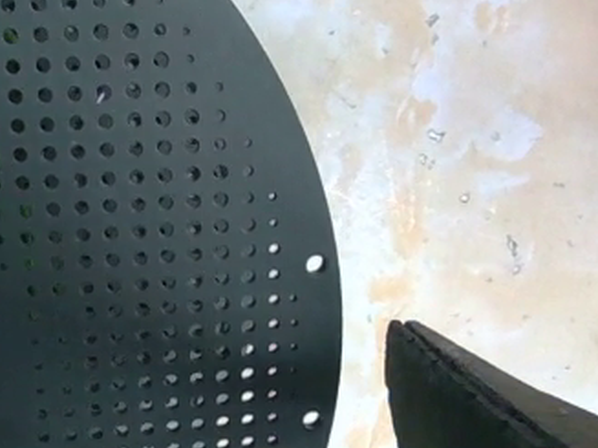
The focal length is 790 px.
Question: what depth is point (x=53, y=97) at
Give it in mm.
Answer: 119 millimetres

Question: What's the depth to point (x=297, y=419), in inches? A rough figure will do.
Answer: 6 inches

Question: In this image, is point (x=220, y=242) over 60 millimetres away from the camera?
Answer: yes

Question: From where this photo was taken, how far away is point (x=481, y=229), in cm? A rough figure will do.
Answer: 22 centimetres

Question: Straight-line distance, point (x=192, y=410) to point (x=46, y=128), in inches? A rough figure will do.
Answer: 2 inches

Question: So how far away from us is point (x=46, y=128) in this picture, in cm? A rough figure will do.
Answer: 12 centimetres

